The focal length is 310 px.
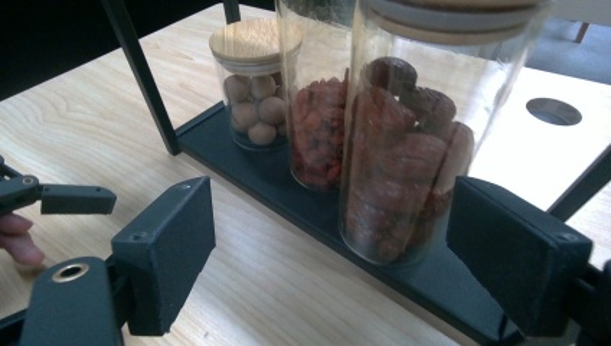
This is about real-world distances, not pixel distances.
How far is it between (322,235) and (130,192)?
0.180 metres

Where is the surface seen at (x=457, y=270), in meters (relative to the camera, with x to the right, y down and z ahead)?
(0.102, 0.065, 0.209)

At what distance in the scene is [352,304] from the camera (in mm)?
203

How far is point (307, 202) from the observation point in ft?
0.840

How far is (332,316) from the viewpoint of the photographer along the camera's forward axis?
0.199m

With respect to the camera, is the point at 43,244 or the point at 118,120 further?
the point at 118,120

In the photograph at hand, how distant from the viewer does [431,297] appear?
0.640 feet

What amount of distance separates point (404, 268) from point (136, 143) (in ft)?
0.957

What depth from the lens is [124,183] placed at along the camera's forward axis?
0.291 meters

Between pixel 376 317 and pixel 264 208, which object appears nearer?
pixel 376 317

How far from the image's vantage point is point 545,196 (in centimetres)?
25.8

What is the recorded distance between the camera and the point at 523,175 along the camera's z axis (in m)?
0.276

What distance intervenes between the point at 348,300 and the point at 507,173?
0.188 m

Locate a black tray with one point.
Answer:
[288,191]

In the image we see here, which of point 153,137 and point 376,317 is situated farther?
point 153,137

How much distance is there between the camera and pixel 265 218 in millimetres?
255

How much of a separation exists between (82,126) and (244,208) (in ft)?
0.791

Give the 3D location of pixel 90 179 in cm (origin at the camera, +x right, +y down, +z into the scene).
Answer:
(-20.5, 0.6, 29.7)
